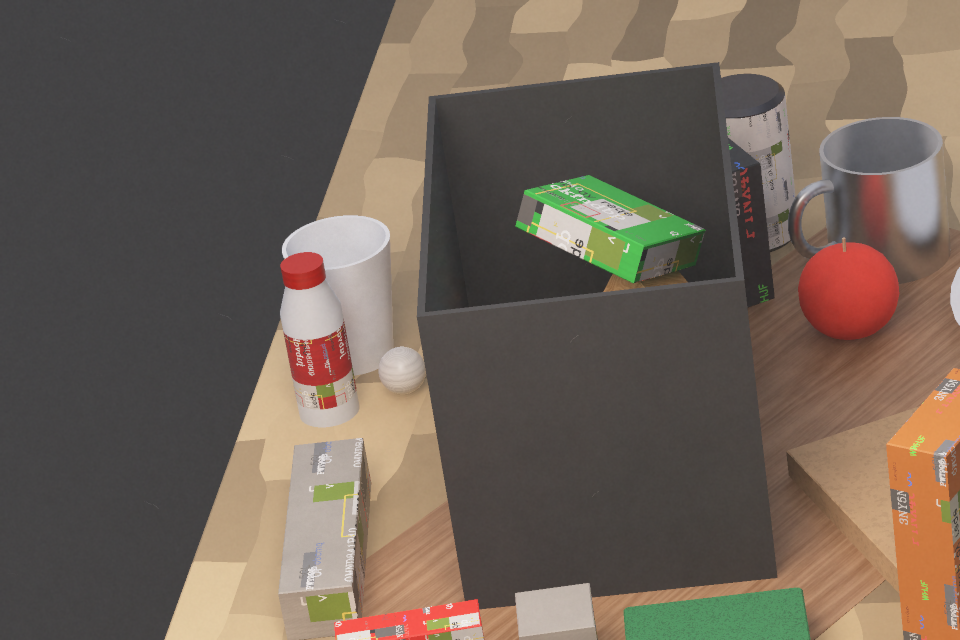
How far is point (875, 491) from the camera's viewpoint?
2161 mm

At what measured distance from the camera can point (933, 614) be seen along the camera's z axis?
1.991 metres

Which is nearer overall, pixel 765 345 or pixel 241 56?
pixel 765 345

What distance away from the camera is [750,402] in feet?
6.772

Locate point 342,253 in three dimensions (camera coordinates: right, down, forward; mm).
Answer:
(-100, -48, 2438)

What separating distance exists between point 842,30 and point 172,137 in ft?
5.407

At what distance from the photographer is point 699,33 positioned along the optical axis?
2829 mm

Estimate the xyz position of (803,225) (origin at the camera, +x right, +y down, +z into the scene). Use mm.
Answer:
(244, -71, 2520)

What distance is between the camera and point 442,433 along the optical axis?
6.817ft

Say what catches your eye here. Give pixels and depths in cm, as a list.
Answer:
- bottle [316,343]: 232.9 cm
- box [325,538]: 217.2 cm

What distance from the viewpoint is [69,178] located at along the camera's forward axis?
4.229 metres

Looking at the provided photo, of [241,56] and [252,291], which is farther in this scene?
[241,56]

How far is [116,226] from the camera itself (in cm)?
409.9

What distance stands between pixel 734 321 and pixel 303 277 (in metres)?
0.391

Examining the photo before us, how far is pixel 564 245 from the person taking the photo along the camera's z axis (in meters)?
2.185

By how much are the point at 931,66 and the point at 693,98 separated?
1.594ft

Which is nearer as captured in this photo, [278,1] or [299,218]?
[299,218]

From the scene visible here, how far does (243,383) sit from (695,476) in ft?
5.538
